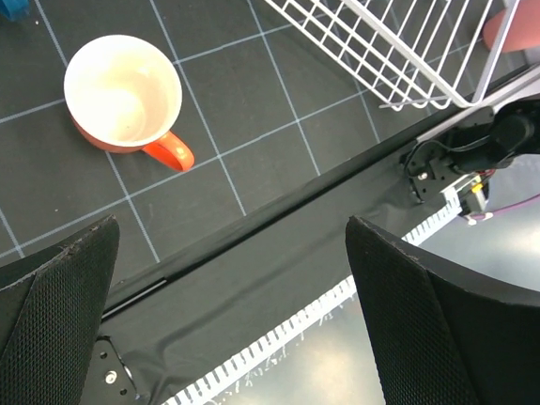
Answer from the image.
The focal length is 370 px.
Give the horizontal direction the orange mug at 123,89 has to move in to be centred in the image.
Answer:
right
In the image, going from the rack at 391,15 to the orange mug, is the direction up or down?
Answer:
down
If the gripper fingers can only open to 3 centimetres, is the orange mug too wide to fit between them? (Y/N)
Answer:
Y
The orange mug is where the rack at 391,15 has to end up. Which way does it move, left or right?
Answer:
left
